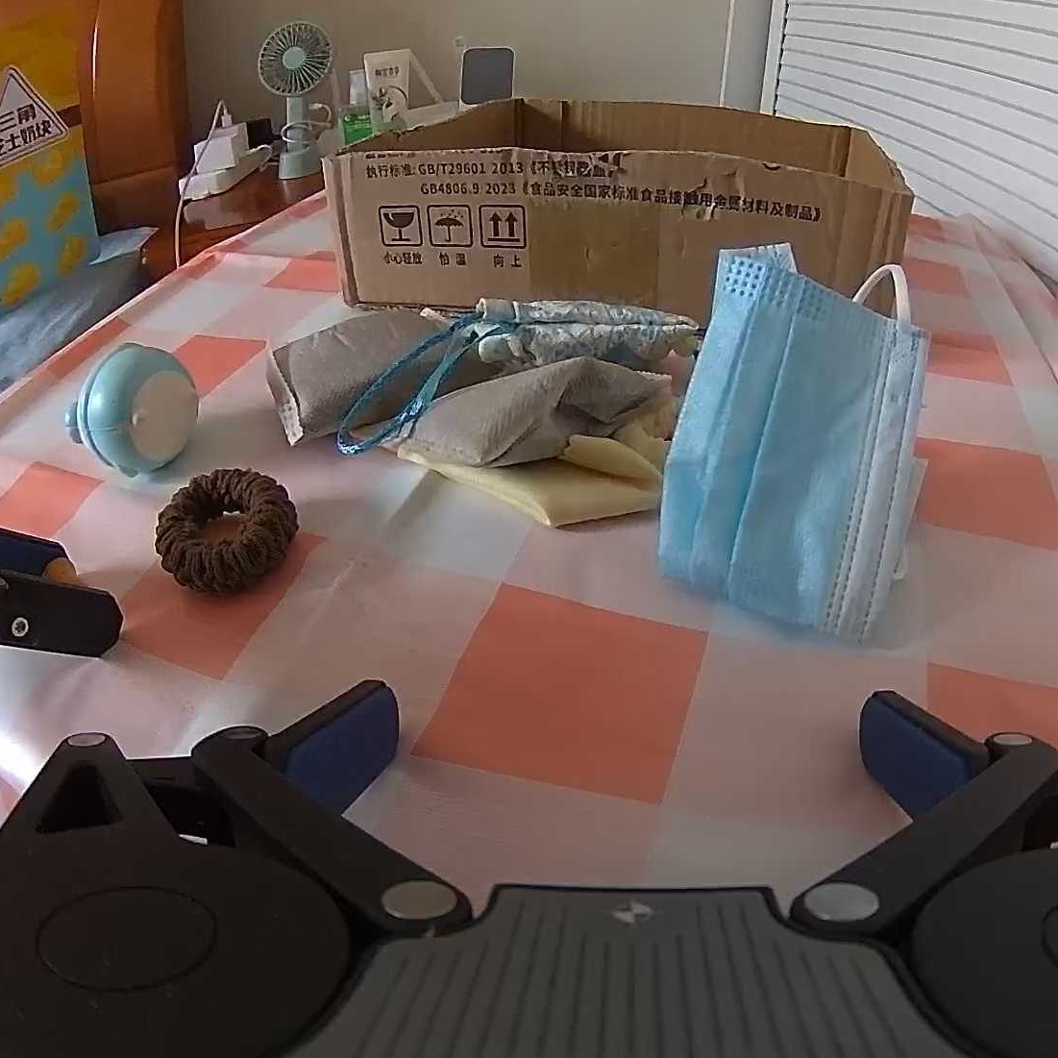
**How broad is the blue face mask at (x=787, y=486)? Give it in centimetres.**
Close to 6.3 centimetres.

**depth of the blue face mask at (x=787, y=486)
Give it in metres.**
The blue face mask at (x=787, y=486) sits about 0.177 metres away.

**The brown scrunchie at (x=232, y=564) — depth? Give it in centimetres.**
I'd estimate 16.9 centimetres.

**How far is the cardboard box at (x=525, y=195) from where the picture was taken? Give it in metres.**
0.269 metres, roughly.

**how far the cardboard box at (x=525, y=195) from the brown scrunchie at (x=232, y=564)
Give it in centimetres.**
About 18.8 centimetres.

